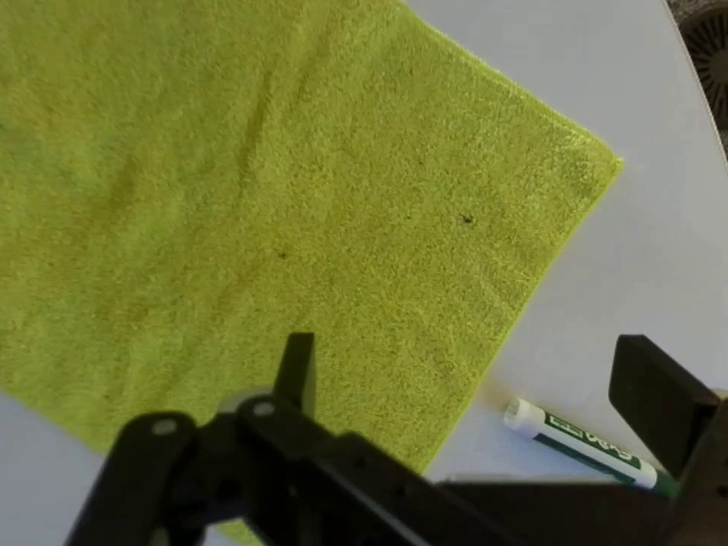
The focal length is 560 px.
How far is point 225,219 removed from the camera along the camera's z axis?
1.046 ft

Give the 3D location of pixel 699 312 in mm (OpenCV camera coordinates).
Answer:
(191, 22, 318)

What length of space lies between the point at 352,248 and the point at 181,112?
123mm

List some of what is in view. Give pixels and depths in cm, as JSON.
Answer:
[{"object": "marker", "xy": [582, 444], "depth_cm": 31.4}]

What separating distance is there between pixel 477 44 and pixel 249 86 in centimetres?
13.0

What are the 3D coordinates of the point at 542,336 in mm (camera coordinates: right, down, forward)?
(102, 36, 320)

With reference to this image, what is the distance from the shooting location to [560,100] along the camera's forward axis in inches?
12.38

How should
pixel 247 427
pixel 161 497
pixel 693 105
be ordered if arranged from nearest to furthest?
pixel 161 497, pixel 247 427, pixel 693 105

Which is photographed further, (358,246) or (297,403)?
(358,246)

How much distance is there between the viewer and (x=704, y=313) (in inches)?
12.52

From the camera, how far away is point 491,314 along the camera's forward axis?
0.319 metres

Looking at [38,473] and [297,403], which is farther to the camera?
[38,473]

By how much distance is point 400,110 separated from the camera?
0.314 metres

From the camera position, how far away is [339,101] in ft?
1.029

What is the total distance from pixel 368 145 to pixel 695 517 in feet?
0.868

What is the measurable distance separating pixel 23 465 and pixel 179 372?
11.1 cm

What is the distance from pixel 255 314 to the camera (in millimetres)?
323

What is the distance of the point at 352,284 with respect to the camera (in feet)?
1.053
